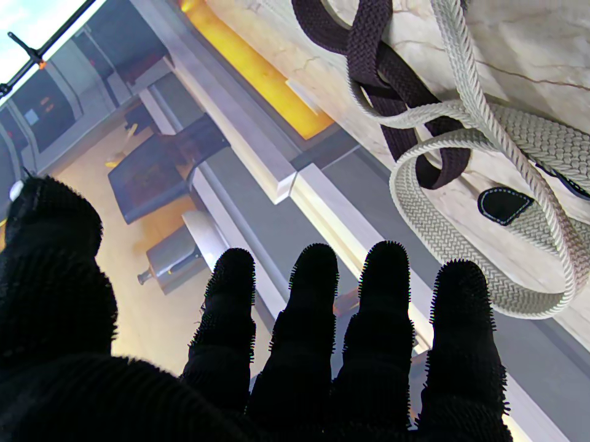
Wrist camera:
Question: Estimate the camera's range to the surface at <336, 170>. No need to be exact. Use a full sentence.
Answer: The estimated depth of the surface at <336, 170> from the camera is 579 millimetres.

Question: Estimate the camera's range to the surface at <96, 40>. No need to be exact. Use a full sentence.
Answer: The estimated depth of the surface at <96, 40> from the camera is 903 millimetres.

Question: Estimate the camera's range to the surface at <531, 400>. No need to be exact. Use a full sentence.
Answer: The estimated depth of the surface at <531, 400> from the camera is 371 millimetres.

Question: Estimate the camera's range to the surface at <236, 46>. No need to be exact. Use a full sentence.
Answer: The estimated depth of the surface at <236, 46> from the camera is 788 millimetres.

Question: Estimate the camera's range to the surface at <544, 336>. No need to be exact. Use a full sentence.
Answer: The estimated depth of the surface at <544, 336> from the camera is 397 millimetres.

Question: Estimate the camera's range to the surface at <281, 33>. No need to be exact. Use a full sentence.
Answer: The estimated depth of the surface at <281, 33> from the camera is 537 millimetres.

